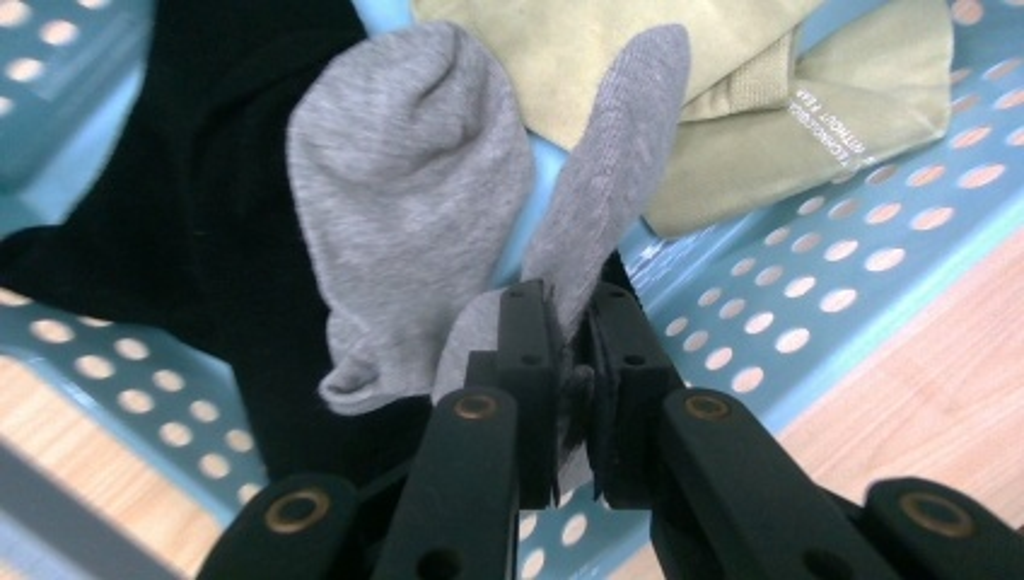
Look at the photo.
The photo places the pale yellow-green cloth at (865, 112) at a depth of 15.1 cm.
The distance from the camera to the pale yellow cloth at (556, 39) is 17.0 cm.
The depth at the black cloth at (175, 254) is 16.4 cm.
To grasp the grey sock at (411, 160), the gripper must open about 6.7 cm.
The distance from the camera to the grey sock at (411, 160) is 15.1 cm.
